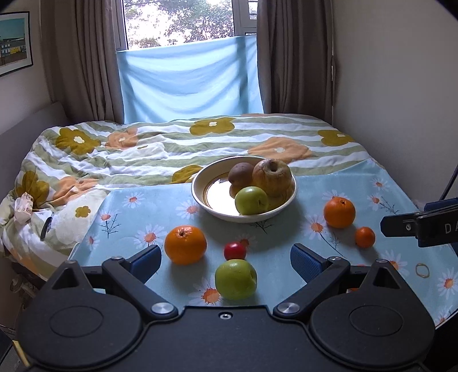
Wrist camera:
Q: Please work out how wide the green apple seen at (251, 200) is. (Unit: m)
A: 0.055
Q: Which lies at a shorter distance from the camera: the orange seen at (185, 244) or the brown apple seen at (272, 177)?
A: orange
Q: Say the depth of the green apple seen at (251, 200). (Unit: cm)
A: 33.6
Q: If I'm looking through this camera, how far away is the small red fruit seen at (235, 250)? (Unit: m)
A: 0.294
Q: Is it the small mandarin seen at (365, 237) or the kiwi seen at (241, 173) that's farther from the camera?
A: kiwi
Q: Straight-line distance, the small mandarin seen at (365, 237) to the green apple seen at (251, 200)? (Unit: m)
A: 0.197
